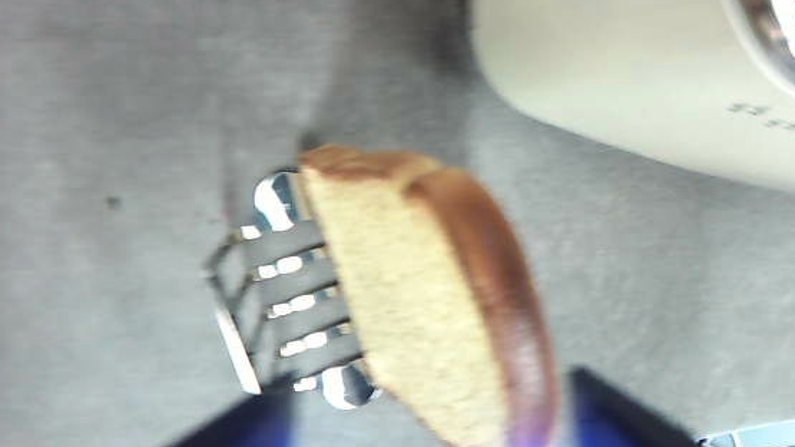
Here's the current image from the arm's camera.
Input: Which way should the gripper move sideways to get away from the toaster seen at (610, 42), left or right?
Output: left
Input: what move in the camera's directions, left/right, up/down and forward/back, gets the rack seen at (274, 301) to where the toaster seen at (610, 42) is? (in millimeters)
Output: right: 124 mm, up: 84 mm, back: 100 mm
